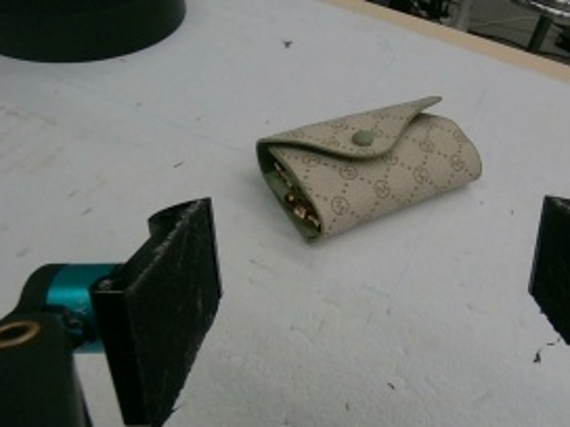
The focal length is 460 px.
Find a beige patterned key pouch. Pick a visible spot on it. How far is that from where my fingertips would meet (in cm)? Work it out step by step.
Where the fingertips would meet: at (374, 277), depth ≈ 11.2 cm
Beige patterned key pouch: at (353, 166), depth ≈ 21.4 cm
Ahead = object depth - fingertip depth = 21.4 - 11.2 = 10.2 cm
Right of the fingertips ≈ -0.2 cm
Down from the fingertips ≈ -4.6 cm
Total distance = sqrt(ahead^2 + right^2 + down^2) = sqrt(10.2^2 + (-0.2)^2 + (-4.6)^2) = 11.2 cm
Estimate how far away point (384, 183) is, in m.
0.217
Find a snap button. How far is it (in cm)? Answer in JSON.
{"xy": [363, 139], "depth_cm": 21.8}
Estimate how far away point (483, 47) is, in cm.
38.5
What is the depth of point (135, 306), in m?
0.074
